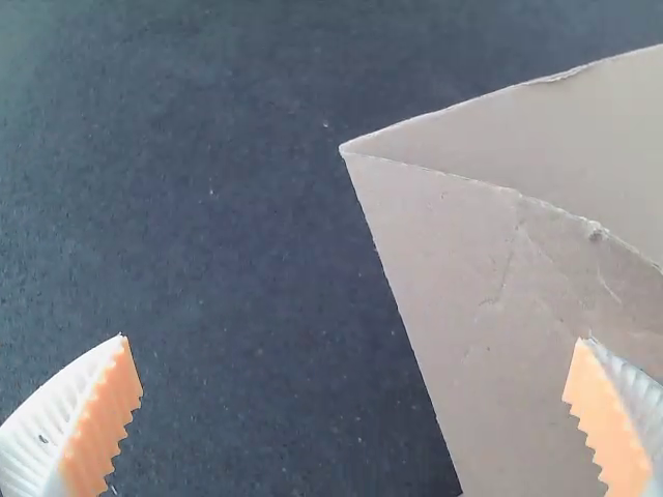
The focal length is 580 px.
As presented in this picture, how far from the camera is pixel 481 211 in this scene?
6.74 inches

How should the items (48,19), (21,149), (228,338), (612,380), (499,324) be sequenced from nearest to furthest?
(612,380)
(499,324)
(228,338)
(21,149)
(48,19)

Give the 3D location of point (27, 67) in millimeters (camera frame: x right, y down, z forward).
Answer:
(-260, -151, 352)

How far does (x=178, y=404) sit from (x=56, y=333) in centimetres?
8.1

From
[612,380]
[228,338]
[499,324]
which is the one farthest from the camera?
[228,338]

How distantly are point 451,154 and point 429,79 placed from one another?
0.748 feet

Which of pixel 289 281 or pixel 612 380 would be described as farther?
pixel 289 281

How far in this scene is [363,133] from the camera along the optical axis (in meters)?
0.348

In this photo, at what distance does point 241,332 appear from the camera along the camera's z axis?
0.282 m

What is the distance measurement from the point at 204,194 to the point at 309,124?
0.080 metres

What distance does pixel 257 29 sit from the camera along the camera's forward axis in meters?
0.384

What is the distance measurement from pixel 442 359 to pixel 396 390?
0.108 meters

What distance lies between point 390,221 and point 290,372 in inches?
5.09

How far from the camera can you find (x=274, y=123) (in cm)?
34.4

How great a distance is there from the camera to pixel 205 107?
345mm

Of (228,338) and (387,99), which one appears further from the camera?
(387,99)

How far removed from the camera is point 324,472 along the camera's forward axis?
25.5 cm

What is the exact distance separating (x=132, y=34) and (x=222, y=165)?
6.13 inches

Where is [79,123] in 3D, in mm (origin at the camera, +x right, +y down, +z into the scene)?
(-186, -91, 331)

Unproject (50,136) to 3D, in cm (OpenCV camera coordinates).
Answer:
(-20.7, -8.3, 32.5)

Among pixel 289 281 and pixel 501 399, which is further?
pixel 289 281

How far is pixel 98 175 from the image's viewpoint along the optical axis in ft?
1.032

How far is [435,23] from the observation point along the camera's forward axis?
40.9 centimetres
